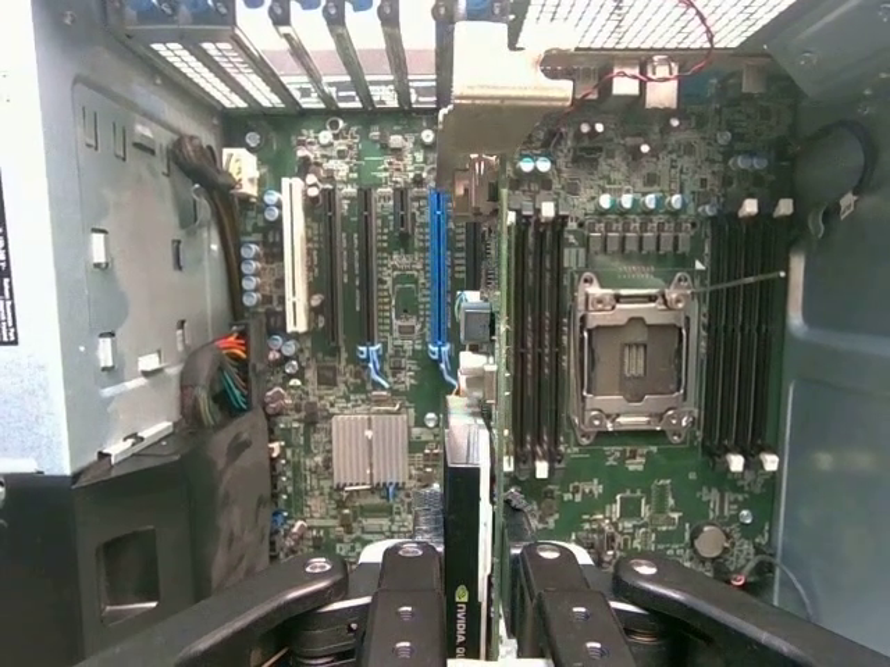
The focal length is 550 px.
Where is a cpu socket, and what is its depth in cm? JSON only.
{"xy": [634, 336], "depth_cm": 32.1}
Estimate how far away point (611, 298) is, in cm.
31.8
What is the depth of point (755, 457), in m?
0.317
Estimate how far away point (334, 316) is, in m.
0.315
